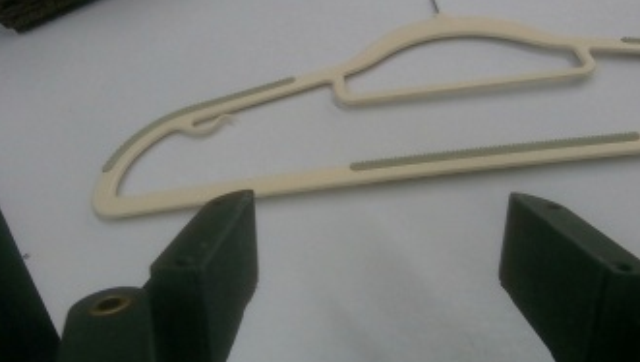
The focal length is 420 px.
[request] Estimate how far from the lens the spot at column 509, row 111 is. I need it in mm. Reply in plain English.
[reply] Depth: 234 millimetres.
[request] Hey, which is nearer the camera, the spot at column 571, row 312 or the spot at column 544, row 196? Reply in plain English.
[reply] Should be the spot at column 571, row 312.
[request] Which sits further from the lens, the spot at column 205, row 55 or the spot at column 515, row 146? Reply in plain English.
[reply] The more distant is the spot at column 205, row 55.
[request] Based on this photo, what's the distance between the spot at column 515, row 146 and the spot at column 617, row 0 (mm)? Reply in plain English.
[reply] That's roughly 164 millimetres.
[request] What depth does the camera see the spot at column 352, row 20 at (mm)? Reply in plain English.
[reply] Estimated at 295 millimetres.
[request] Judging from the image, how far is the spot at column 509, row 111 from the spot at column 544, row 196 (mm)? Reply in plain English.
[reply] 58 millimetres or so.
